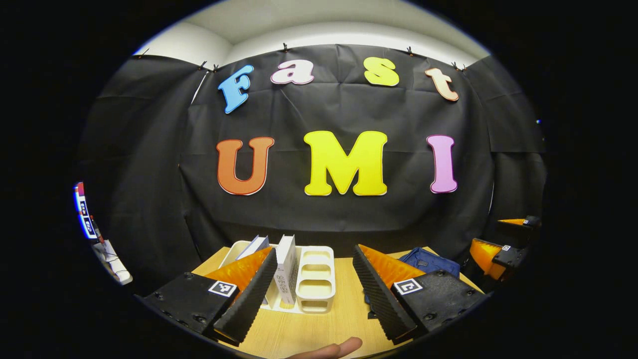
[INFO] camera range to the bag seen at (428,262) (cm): 41.5
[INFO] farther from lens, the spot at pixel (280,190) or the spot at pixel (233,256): spot at pixel (280,190)
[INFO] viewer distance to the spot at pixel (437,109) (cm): 52.4
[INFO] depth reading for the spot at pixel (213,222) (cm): 64.5
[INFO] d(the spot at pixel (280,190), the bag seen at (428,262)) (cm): 67.6
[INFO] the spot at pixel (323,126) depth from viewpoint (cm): 58.9
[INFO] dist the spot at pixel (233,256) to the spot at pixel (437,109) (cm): 110.4
